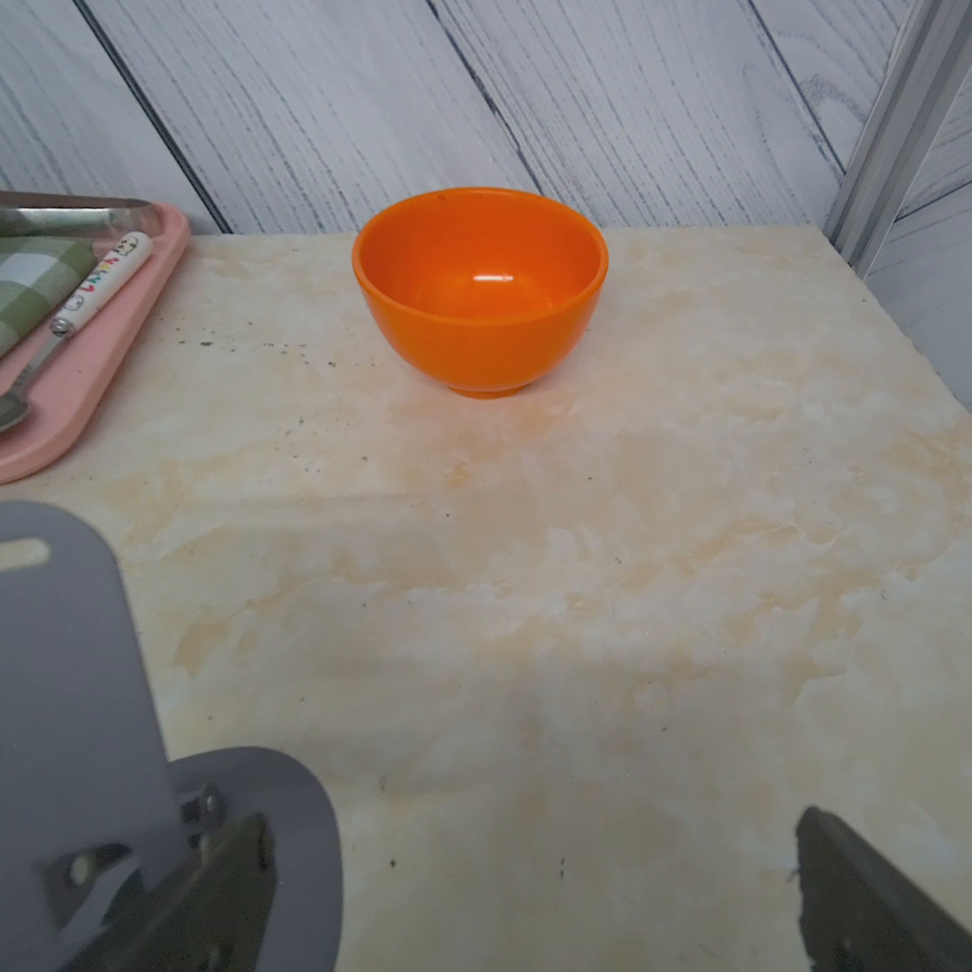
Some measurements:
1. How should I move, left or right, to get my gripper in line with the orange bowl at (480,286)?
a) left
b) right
a) left
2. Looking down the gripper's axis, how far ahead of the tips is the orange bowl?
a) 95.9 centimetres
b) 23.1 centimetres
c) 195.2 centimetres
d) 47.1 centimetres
b) 23.1 centimetres
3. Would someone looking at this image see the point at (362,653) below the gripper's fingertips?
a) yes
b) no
b) no
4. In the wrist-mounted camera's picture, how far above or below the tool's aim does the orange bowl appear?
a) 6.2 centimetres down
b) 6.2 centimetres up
b) 6.2 centimetres up
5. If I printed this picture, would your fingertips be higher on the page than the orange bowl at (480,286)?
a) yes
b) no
b) no
